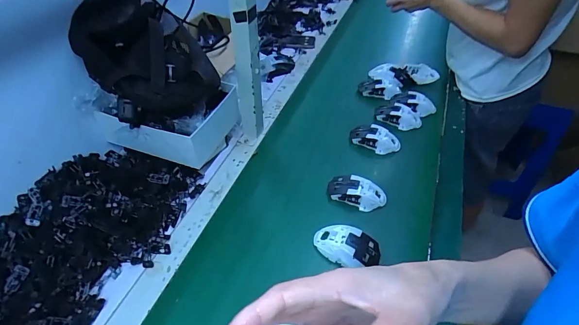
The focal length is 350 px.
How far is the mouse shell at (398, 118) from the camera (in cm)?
85.6
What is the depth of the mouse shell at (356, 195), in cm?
69.2
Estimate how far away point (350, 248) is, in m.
0.595
